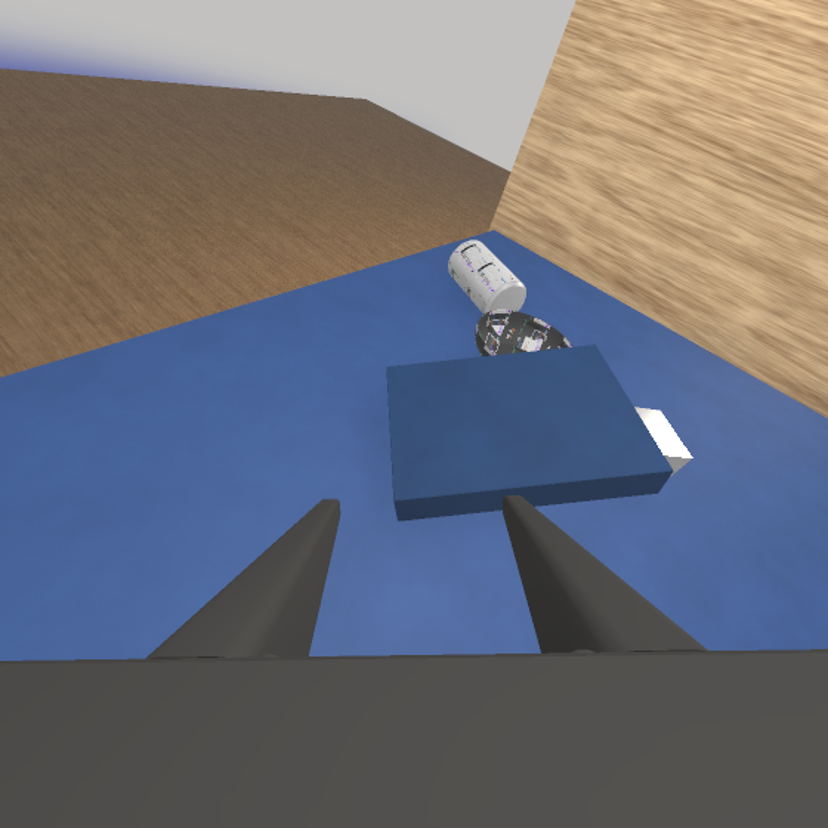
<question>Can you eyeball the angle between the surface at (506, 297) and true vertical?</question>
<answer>1°</answer>
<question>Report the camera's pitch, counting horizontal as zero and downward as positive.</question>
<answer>44°</answer>
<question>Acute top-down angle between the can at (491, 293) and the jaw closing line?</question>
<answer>66°</answer>
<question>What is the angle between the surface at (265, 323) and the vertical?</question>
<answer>90°</answer>
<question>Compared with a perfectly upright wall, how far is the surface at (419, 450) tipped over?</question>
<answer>72°</answer>
